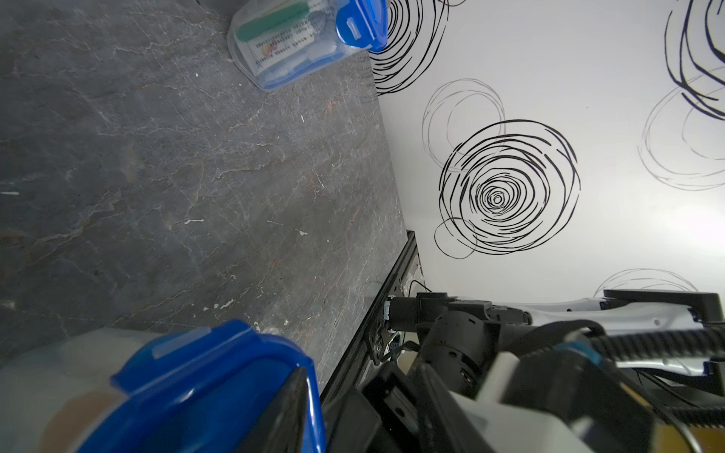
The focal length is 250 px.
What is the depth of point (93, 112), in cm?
16.2
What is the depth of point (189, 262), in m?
0.204
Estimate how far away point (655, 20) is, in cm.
45.4
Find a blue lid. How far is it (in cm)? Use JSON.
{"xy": [361, 21], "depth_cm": 20.4}
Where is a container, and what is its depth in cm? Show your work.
Pixel: (285, 36)
Opposite edges: (228, 45), (385, 45)
Size in pixels = 385 - 228 = 157 px
Actual size ≈ 15.8 cm
Distance from the camera = focal length * actual size / size in pixels = 250 * 15.8 / 157 = 25.2 cm
